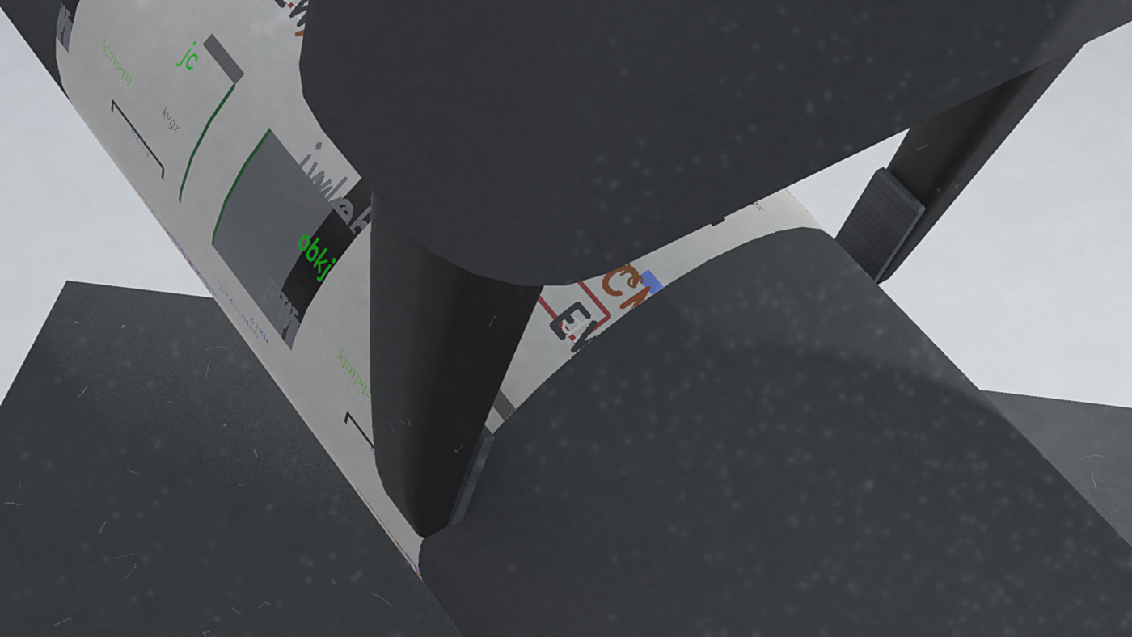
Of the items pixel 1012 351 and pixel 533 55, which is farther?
pixel 1012 351

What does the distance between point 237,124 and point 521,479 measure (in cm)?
7.5

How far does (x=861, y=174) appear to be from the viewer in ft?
5.91

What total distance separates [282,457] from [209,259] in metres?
0.33

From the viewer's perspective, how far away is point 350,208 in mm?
223

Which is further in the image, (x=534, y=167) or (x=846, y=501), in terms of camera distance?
(x=846, y=501)

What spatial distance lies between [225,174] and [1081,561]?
0.14m

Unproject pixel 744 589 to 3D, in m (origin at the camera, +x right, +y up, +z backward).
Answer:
(0.023, -0.035, -0.193)

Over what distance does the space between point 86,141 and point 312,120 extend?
174.0cm

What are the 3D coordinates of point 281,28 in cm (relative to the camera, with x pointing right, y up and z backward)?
(-4.5, 4.5, -23.3)

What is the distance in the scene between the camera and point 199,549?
54.2 centimetres

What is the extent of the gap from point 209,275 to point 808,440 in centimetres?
10.9

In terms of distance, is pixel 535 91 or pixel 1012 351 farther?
pixel 1012 351

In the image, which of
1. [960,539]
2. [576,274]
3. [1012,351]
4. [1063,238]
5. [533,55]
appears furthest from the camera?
[1063,238]

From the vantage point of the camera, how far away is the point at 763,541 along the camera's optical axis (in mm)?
194

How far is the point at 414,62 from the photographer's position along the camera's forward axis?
0.12 meters

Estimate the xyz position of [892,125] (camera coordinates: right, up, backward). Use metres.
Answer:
(0.034, 0.020, -0.155)

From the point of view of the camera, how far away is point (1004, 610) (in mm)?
189

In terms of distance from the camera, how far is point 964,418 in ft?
0.69

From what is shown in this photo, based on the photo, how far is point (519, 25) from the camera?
0.11 meters

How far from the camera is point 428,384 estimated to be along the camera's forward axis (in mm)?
166

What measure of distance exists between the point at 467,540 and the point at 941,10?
0.11 m

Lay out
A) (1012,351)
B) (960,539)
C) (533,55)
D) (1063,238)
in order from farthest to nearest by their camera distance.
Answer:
(1063,238) > (1012,351) > (960,539) > (533,55)
